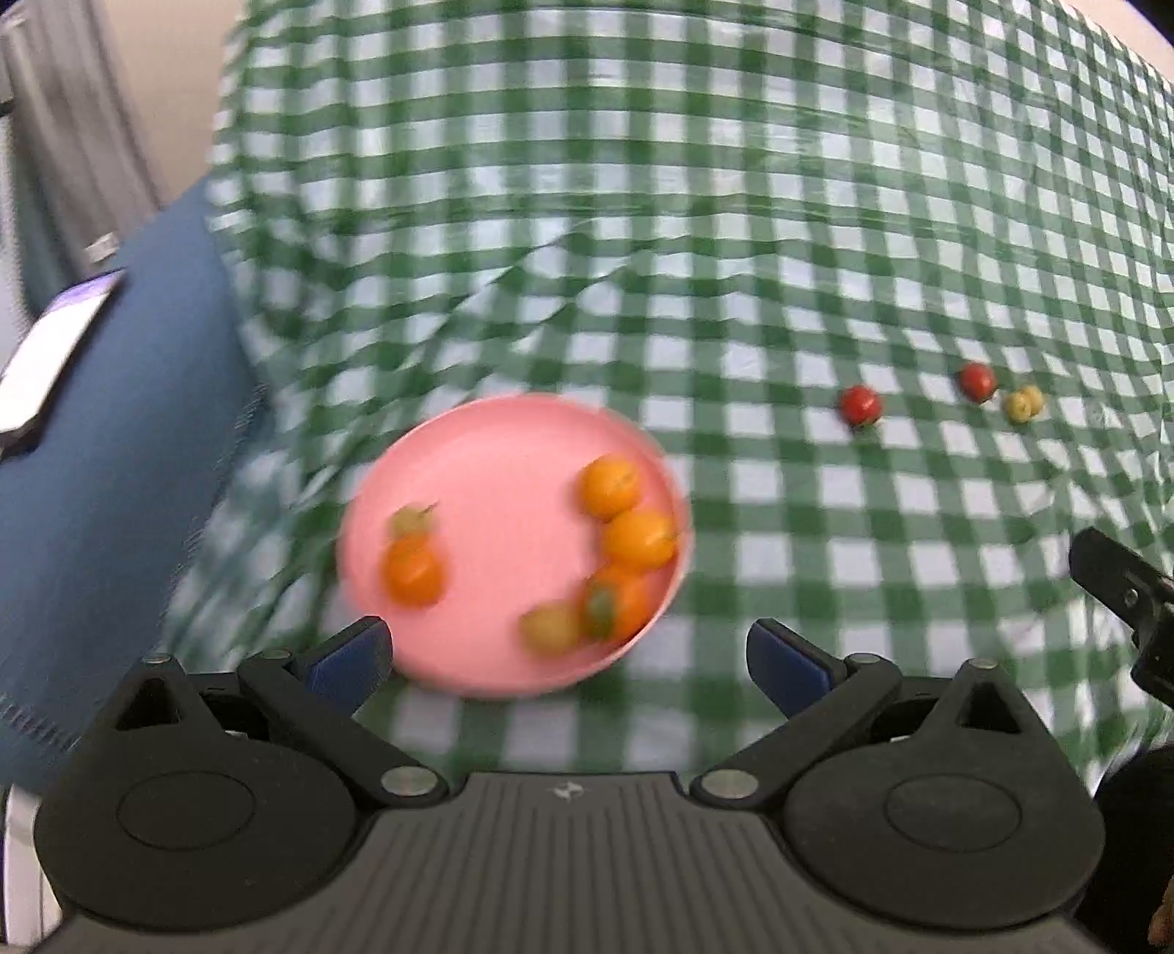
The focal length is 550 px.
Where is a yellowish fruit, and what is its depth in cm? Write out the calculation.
Position in the image: (548, 630)
Edges: (521, 634), (578, 625)
Span in the image = sqrt((578 - 521)^2 + (634 - 625)^2) = 58 px
Real span: about 3.0 cm
Depth = focal length * real span / span in the image = 550 * 3.0 / 58 = 28.4 cm
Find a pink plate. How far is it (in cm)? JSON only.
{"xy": [499, 465], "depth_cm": 35.5}
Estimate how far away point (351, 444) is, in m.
0.369
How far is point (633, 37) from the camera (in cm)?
40.9
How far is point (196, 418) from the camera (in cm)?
30.2
